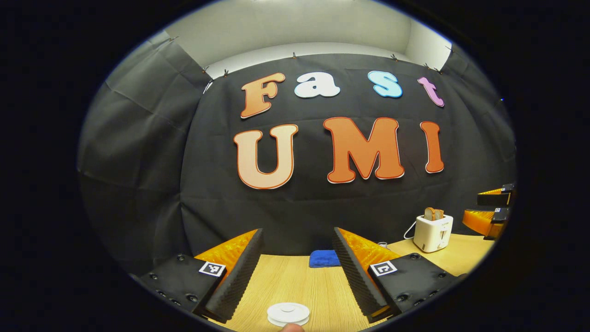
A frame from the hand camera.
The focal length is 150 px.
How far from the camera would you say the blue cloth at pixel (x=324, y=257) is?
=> approximately 50.0 cm
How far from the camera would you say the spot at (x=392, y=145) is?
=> approximately 53.0 cm
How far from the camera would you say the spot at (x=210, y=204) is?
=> approximately 62.3 cm
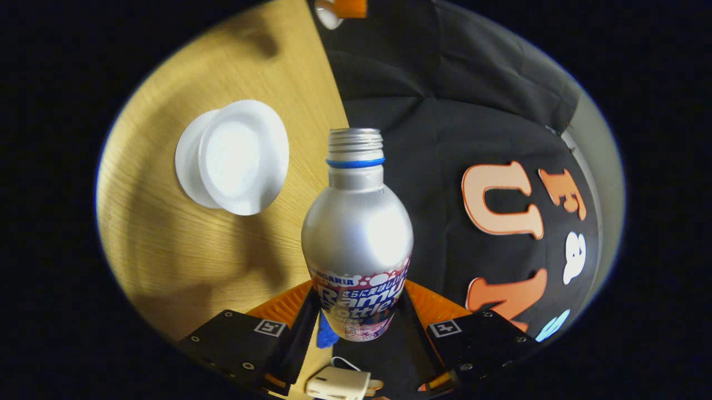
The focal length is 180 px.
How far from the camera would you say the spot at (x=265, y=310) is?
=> approximately 8.1 cm
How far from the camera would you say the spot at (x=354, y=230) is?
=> approximately 7.6 cm
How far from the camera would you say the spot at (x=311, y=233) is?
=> approximately 8.4 cm
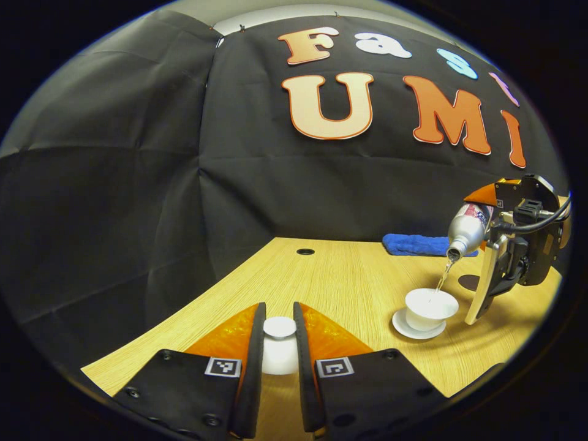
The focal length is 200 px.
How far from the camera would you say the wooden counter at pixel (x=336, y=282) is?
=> approximately 40.5 cm
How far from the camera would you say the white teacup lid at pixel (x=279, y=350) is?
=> approximately 8.6 cm
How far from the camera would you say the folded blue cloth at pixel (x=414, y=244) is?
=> approximately 54.0 cm
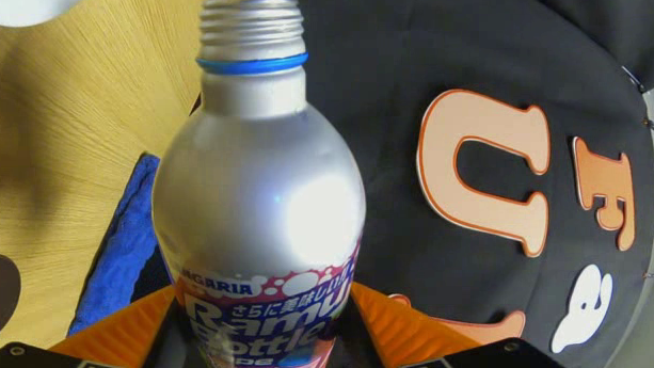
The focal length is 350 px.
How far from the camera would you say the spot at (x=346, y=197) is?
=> approximately 9.0 cm
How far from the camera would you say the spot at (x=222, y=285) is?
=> approximately 8.5 cm
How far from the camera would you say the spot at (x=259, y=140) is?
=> approximately 7.8 cm
